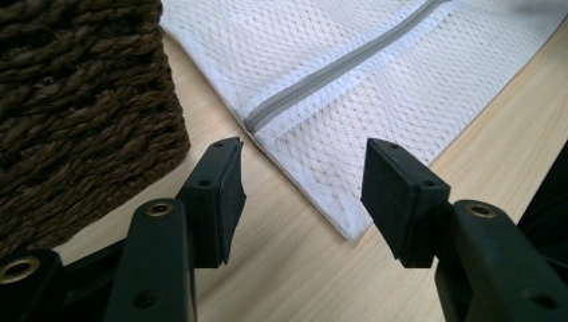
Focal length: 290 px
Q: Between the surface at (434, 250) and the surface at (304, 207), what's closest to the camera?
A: The surface at (434, 250)
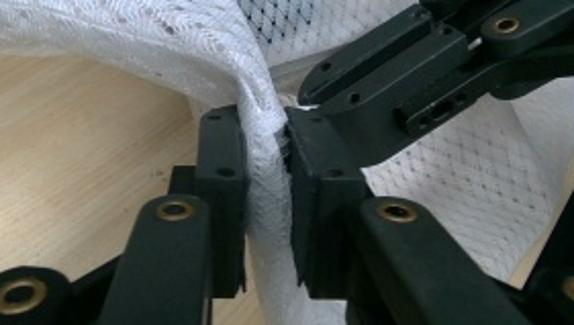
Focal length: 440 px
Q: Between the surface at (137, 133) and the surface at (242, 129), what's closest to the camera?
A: The surface at (242, 129)
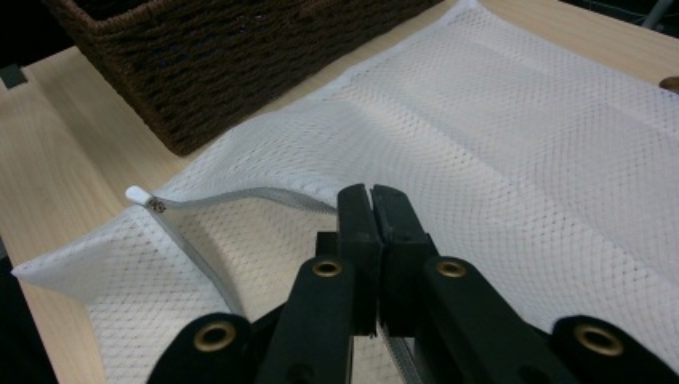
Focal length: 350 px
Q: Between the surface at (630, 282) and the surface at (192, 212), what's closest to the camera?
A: The surface at (630, 282)
